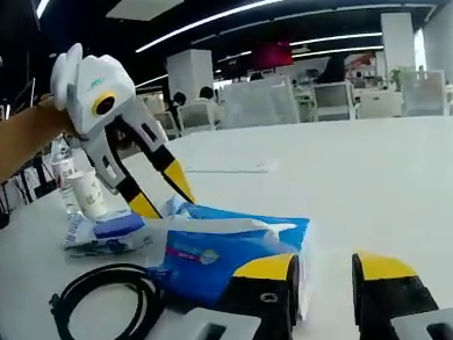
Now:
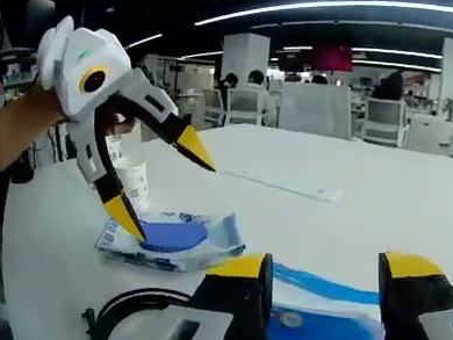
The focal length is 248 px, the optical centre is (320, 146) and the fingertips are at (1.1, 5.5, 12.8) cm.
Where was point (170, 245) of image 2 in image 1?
[119, 230]
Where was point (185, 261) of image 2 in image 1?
[131, 240]
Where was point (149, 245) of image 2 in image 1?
[101, 234]
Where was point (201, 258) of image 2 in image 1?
[145, 235]
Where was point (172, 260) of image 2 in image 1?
[120, 240]
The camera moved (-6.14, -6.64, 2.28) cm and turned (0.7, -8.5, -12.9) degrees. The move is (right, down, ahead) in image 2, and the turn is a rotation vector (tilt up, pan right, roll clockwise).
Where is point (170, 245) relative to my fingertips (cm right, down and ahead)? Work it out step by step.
Match in image 1: (119, 230)
Lens distortion: too large to triangulate
Estimated depth ≈ 24.7 cm
Right of the camera ≈ -18.6 cm
Down from the camera ≈ 12.3 cm
From the fingertips = (right, down, depth) - fingertips = (-18.6, 12.3, 24.7) - (1.1, 5.5, 12.8) = (-19.7, 6.8, 11.9) cm
Between the fingers? no
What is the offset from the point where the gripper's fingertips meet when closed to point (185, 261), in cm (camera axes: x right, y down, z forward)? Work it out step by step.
Match in image 1: (131, 240)
Lens distortion: too large to triangulate
Estimated depth ≈ 22.8 cm
Right of the camera ≈ -15.3 cm
Down from the camera ≈ 13.1 cm
From the fingertips = (right, down, depth) - fingertips = (-15.3, 13.1, 22.8) - (1.1, 5.5, 12.8) = (-16.4, 7.6, 10.0) cm
Between the fingers? no
